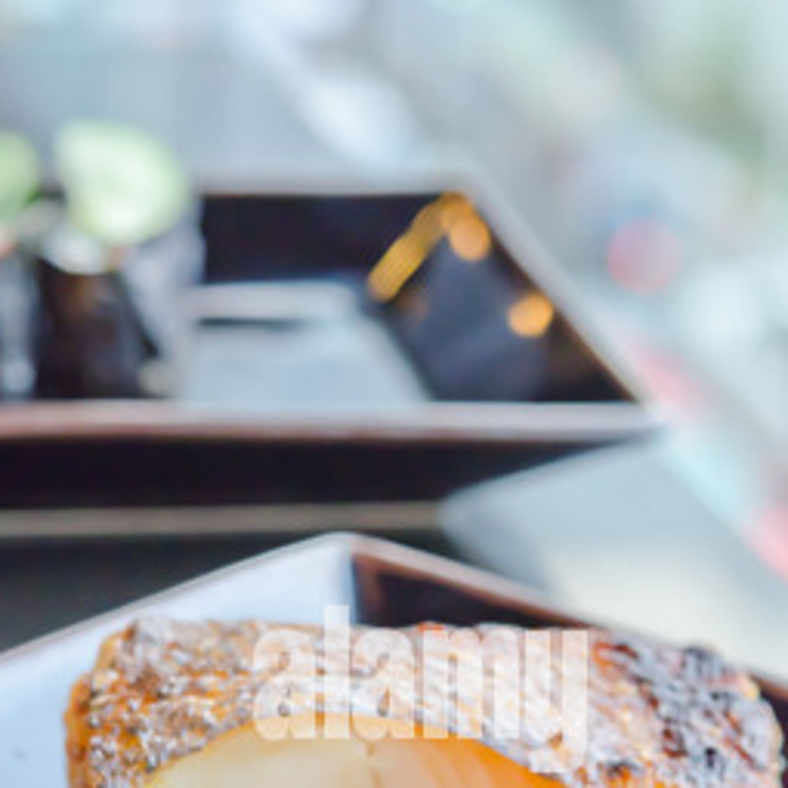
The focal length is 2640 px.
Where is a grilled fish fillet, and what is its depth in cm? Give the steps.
Location: (403, 755)
Endpoints: (69, 755), (780, 749)
Size in pixels = √((780 − 69)² + (755 − 749)²) = 711 px
Actual size ≈ 11.2 cm
Distance from the camera = focal length × actual size ÷ size in pixels = 2640 × 11.2 ÷ 711 = 41.6 cm
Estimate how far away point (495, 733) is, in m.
0.412
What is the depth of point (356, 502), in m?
0.549
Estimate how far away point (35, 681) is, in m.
0.433
